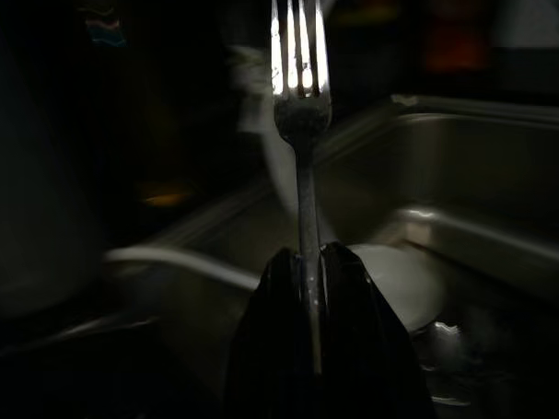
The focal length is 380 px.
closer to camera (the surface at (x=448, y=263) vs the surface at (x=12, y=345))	the surface at (x=12, y=345)
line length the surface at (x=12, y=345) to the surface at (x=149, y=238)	5.4 in
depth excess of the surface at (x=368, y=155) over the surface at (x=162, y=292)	7.6 in
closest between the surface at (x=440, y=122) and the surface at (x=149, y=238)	the surface at (x=149, y=238)
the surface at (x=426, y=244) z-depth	22.8 in
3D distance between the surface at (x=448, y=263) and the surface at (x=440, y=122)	8.1 in
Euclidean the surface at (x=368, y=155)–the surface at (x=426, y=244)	6.8 in
